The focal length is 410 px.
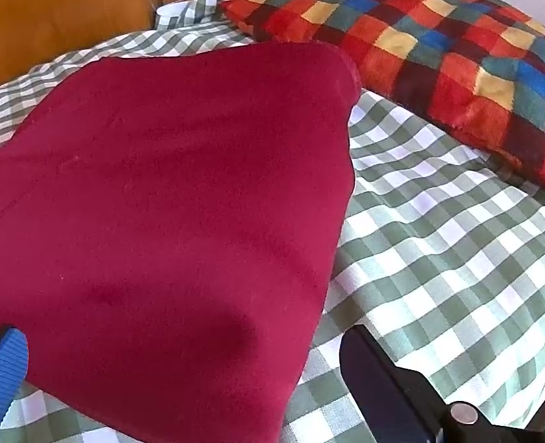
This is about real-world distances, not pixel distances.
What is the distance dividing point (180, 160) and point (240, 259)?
6.2 cm

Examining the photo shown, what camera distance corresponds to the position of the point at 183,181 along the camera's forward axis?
17.8cm

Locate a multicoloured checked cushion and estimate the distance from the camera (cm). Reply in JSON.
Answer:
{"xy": [449, 63], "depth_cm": 33.5}

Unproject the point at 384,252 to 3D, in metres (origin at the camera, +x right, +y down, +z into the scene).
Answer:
(0.067, 0.018, 0.234)

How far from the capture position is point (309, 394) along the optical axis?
170 millimetres

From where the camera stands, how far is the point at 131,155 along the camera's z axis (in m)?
0.188

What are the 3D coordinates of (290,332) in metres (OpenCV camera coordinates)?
(0.008, 0.042, 0.151)

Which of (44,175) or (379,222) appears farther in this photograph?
(379,222)

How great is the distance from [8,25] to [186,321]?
525mm

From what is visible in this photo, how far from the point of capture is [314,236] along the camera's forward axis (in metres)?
0.180

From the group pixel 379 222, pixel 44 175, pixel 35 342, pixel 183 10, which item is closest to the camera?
pixel 35 342

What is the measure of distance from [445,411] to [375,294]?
13.6 centimetres

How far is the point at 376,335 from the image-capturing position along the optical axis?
193mm

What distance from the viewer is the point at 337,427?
15.8 centimetres

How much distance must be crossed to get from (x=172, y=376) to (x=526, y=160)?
30.6cm

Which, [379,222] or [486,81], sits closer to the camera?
[379,222]

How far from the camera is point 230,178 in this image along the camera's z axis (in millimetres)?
181

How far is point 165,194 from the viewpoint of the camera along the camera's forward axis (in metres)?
0.171
